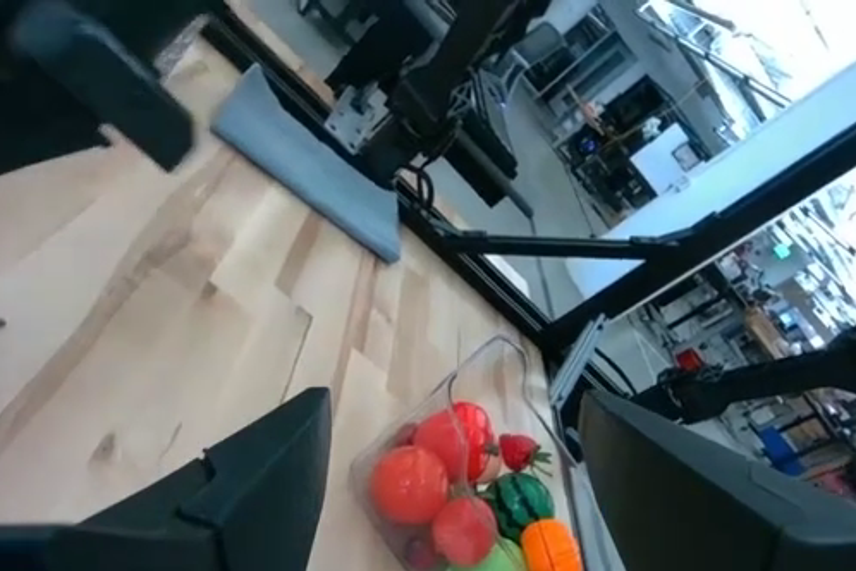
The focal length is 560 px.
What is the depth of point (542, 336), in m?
0.826
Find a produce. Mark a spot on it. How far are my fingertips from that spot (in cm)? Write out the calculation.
Where the fingertips would meet: pixel (458, 412), depth ≈ 11.0 cm
Produce: pixel (408, 475), depth ≈ 38.1 cm
Ahead = object depth - fingertip depth = 38.1 - 11.0 = 27.1 cm
Right of the fingertips ≈ -0.9 cm
Down from the fingertips ≈ 9.1 cm
Straight-line distance = √(ahead² + right² + down²) = √(27.1² + (-0.9)² + 9.1²) = 28.6 cm
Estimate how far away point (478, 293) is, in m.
0.778
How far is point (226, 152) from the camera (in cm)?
51.6
